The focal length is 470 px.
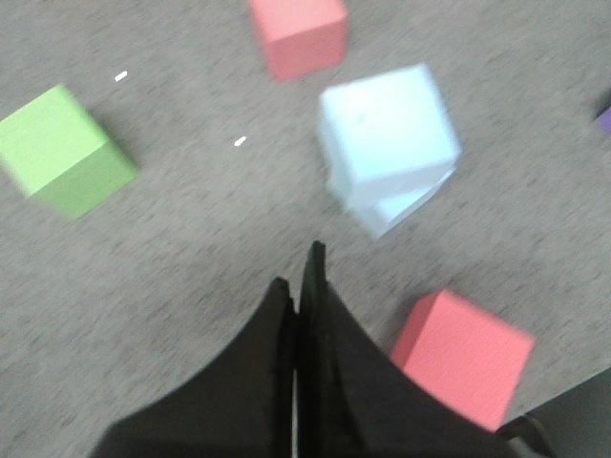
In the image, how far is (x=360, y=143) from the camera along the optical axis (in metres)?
0.255

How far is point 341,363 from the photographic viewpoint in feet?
0.259

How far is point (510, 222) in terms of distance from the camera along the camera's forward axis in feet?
1.199

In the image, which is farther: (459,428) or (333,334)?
(333,334)

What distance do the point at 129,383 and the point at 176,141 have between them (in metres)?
0.186

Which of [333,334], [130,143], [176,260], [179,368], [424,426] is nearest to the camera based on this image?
[424,426]

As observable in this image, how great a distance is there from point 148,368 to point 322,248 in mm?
260

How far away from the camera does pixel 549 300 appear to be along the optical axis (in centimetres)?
34.8

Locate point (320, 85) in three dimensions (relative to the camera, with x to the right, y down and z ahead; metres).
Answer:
(0.012, -0.105, 0.401)

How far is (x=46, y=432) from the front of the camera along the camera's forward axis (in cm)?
32.1

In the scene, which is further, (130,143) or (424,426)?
(130,143)

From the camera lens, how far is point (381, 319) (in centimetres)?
34.4

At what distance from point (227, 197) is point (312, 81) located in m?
0.125

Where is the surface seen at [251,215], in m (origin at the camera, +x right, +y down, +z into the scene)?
(-0.043, 0.006, 0.367)

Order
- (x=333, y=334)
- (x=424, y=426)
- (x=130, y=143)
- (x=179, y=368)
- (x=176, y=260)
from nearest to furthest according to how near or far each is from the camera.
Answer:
(x=424, y=426), (x=333, y=334), (x=179, y=368), (x=176, y=260), (x=130, y=143)

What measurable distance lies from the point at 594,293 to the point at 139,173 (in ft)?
1.178

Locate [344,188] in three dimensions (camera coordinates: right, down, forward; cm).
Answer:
(2.4, -1.2, 29.0)

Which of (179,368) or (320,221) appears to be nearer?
(179,368)

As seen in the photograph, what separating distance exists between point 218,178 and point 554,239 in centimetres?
26.5

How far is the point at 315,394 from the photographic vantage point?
8.5cm

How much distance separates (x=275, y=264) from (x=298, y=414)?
0.817 feet

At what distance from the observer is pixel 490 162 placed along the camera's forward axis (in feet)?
1.248

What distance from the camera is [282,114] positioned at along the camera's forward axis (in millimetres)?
393
